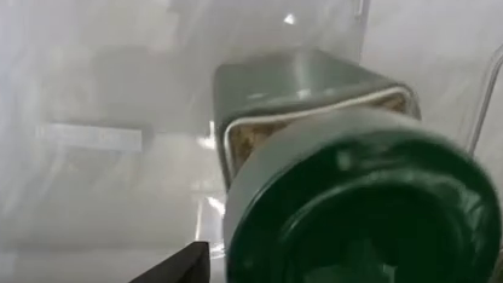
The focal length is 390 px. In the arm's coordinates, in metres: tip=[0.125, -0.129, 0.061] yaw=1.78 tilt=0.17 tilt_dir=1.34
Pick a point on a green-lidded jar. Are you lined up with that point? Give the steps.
Green-lidded jar: at (360, 252)
Where the gripper would land: (267, 173)
Gap right in the image ≈ 0.000 m
Gap up in the image ≈ 0.027 m (as if seen from straight overhead; perspective puts the point's pixel below the landing spot)
Image right, in the arm's axes = (cos(yaw), sin(yaw)) = (cos(1.78), sin(1.78)) = (-0.208, 0.978)
Image up, in the arm's axes = (-sin(yaw), cos(yaw)) = (-0.978, -0.208)
Move = gap right * image right + gap up * image up = 0.000 * (-0.208, 0.978) + 0.027 * (-0.978, -0.208) = (-0.026, -0.006) m
Goal = tip + move = (0.125, -0.129) + (-0.026, -0.006) = (0.099, -0.135) m
Distance to move = sqrt((-0.026)^2 + (-0.006)^2) = 0.027 m
Lined up (within 0.02 m)? 0.027 >= 0.02, so no
